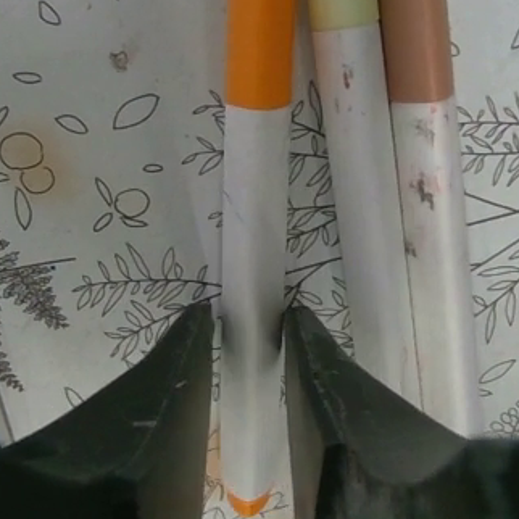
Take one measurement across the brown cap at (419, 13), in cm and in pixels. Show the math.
True size ≈ 1.2 cm
Endpoints: (381, 18), (447, 11)
Size in the image = √((447 − 381)² + (18 − 11)²) = 66 px
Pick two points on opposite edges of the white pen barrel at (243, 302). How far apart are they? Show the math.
True size ≈ 1.3 cm
Endpoints: (220, 302), (282, 303)
Size in the image = √((282 − 220)² + (303 − 302)²) = 62 px
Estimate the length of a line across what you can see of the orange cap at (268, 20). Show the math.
True size ≈ 1.2 cm
Endpoints: (227, 19), (293, 22)
Size in the image = √((293 − 227)² + (22 − 19)²) = 66 px
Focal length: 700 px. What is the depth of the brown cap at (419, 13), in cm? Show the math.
Distance from the camera = focal length × true size ÷ size in the image = 700 × 1.2 ÷ 66 = 12.7 cm
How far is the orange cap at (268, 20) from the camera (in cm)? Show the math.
Distance from the camera = focal length × true size ÷ size in the image = 700 × 1.2 ÷ 66 = 12.7 cm
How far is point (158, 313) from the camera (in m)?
0.15
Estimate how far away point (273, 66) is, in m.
0.12
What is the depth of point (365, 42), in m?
0.12
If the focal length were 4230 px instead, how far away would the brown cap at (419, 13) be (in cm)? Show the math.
Distance from the camera = focal length × true size ÷ size in the image = 4230 × 1.2 ÷ 66 = 76.9 cm
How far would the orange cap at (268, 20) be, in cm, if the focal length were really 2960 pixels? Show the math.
Distance from the camera = focal length × true size ÷ size in the image = 2960 × 1.2 ÷ 66 = 53.8 cm
